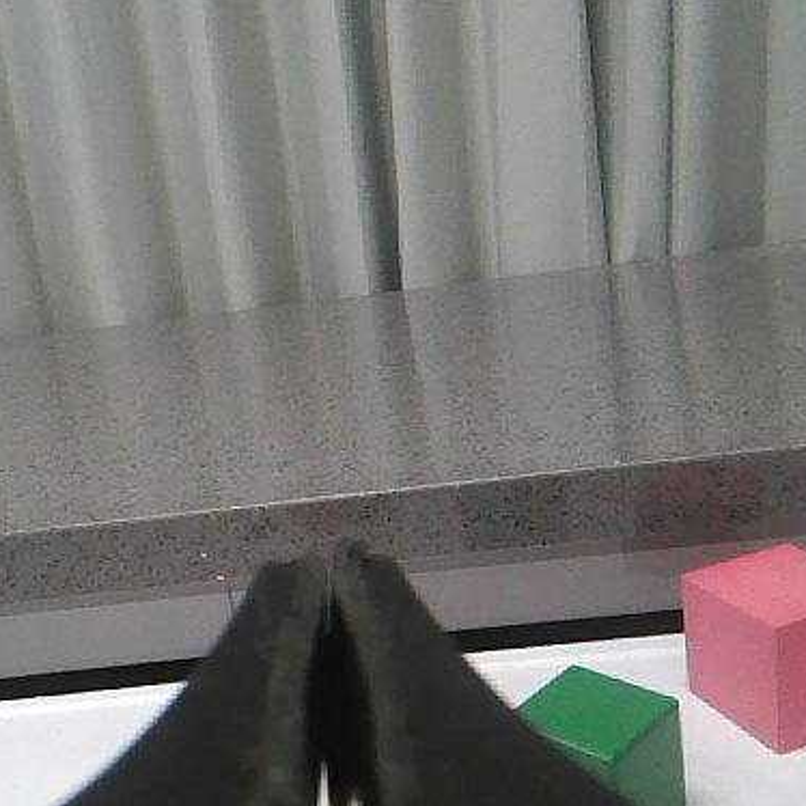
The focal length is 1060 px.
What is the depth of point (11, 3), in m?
1.111
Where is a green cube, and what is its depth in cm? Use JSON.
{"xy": [617, 727], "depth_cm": 39.8}
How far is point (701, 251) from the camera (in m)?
1.123
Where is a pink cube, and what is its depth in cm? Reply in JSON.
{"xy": [789, 630], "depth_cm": 43.4}
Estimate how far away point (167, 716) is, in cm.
7.9
